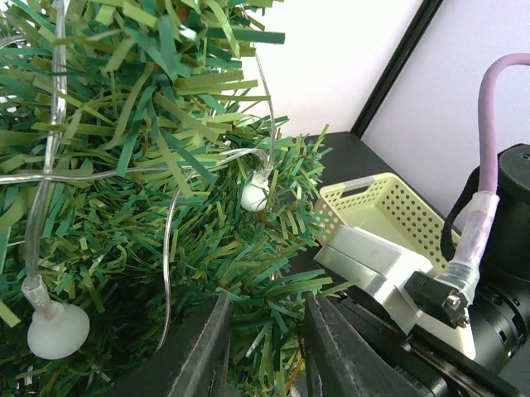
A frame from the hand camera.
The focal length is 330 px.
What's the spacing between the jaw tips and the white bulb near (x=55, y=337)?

6.0 centimetres.

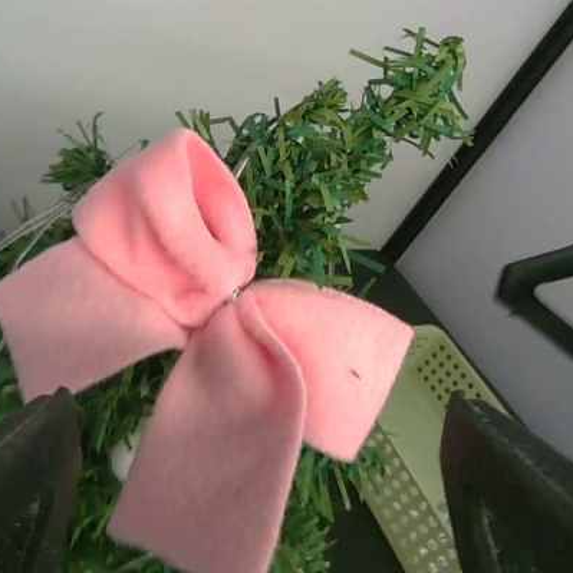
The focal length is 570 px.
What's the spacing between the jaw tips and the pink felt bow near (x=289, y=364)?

4.8 centimetres.

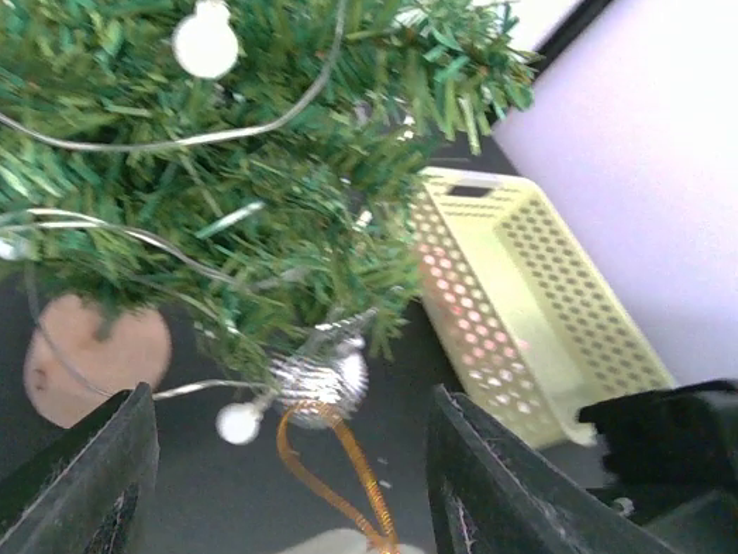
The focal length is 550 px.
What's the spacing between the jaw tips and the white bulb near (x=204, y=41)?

8.9 centimetres.

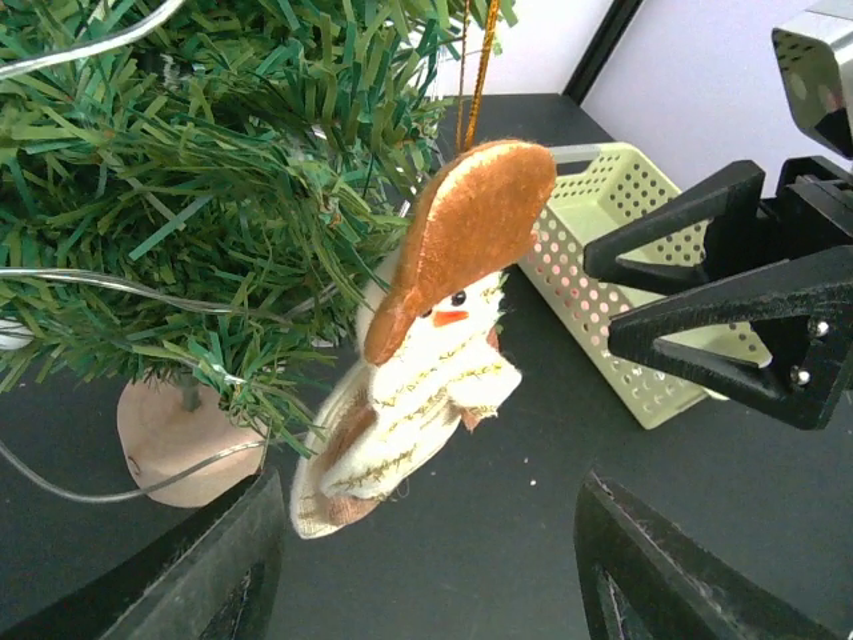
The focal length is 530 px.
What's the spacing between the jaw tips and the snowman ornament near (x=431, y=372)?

3.7 centimetres.

